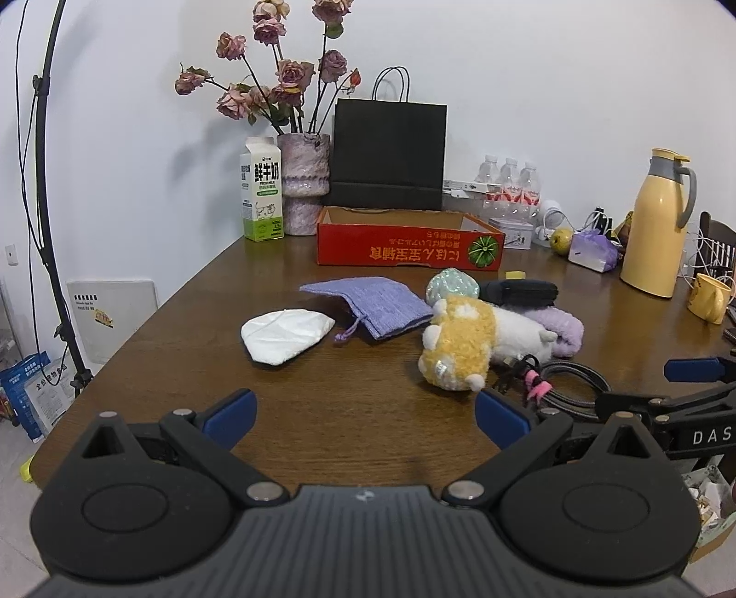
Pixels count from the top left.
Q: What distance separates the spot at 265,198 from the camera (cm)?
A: ~70.6 cm.
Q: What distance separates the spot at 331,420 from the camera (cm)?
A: ~24.3 cm.
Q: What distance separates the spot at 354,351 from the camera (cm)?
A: ~33.2 cm.
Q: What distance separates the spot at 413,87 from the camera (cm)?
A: ~75.4 cm.
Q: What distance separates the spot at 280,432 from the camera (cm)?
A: ~22.6 cm.
